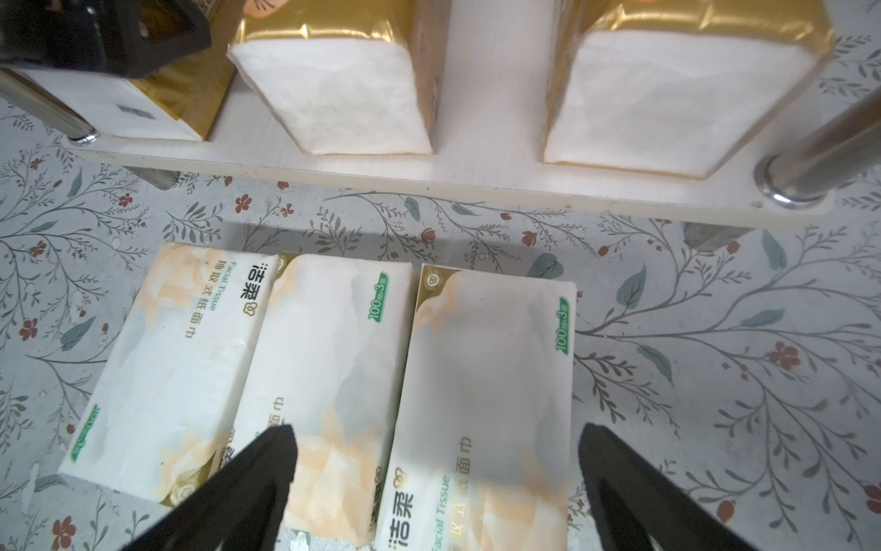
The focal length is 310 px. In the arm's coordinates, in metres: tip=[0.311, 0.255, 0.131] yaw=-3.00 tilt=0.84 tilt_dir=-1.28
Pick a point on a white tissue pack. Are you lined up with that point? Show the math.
White tissue pack: pixel (478, 463)
Where the gripper would land if lowered vertically: (457, 428)
Error right in the image: about 0.010 m
Error up in the image: about -0.014 m
Image right, in the arm's axes = (cos(yaw), sin(yaw)) = (cos(-3.00), sin(-3.00)) = (-0.990, -0.141)
Image up, in the arm's axes = (-sin(yaw), cos(yaw)) = (0.141, -0.990)
Move = error right * image right + error up * image up = 0.010 * (-0.990, -0.141) + (-0.014) * (0.141, -0.990) = (-0.012, 0.012) m
Goal = tip + move = (0.311, 0.255) + (-0.012, 0.012) = (0.299, 0.267) m
Length of the move = sqrt((-0.012)^2 + 0.012^2) = 0.017 m
Lined up (within 0.02 m)? 0.017 < 0.02, so yes
